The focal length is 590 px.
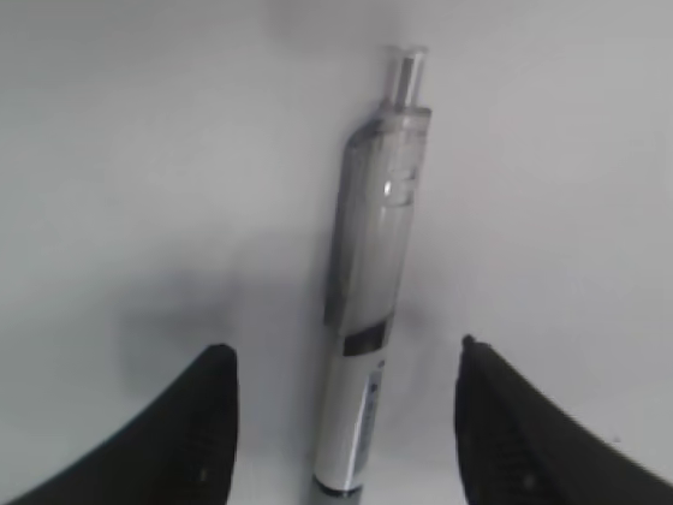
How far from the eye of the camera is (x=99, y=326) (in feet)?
0.419

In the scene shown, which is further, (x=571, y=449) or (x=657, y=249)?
(x=657, y=249)

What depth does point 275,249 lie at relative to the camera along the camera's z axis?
0.124 metres

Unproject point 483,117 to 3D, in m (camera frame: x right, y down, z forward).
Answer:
(0.029, -0.027, 0.117)

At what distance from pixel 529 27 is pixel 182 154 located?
0.235 feet

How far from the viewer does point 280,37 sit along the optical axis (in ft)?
0.366

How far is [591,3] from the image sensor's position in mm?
111

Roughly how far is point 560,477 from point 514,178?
0.208 ft

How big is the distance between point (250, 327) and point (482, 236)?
53 mm

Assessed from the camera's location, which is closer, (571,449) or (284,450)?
(571,449)

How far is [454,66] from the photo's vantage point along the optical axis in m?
0.114

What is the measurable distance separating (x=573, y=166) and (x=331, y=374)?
0.216 feet

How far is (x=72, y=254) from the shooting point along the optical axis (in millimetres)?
123

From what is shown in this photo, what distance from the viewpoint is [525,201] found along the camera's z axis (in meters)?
0.122

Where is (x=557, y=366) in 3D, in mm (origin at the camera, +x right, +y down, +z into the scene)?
(49, 25, 133)

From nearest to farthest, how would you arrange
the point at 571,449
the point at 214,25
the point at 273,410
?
the point at 571,449 → the point at 214,25 → the point at 273,410

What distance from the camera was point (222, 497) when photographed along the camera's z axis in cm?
10.9

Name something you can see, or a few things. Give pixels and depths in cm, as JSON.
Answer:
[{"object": "pen", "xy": [375, 287], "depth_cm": 11.9}]
